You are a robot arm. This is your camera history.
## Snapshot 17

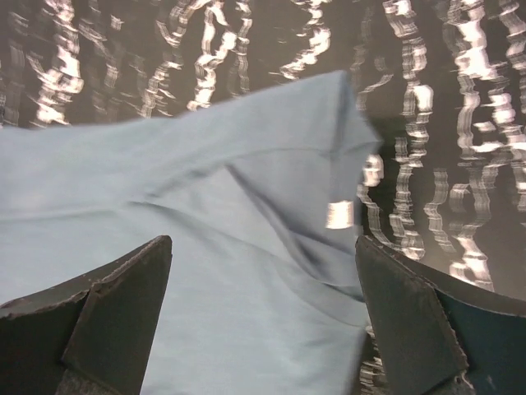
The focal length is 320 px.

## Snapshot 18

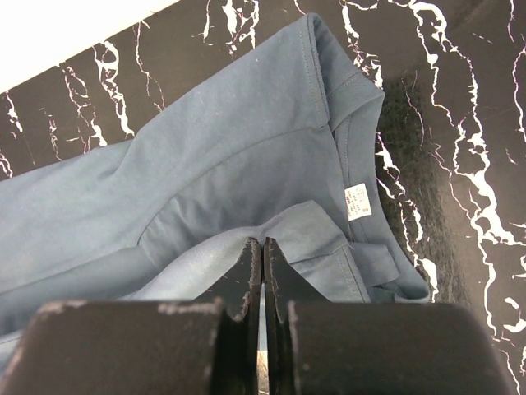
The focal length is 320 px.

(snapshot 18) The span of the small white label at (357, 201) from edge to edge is 0.7in.
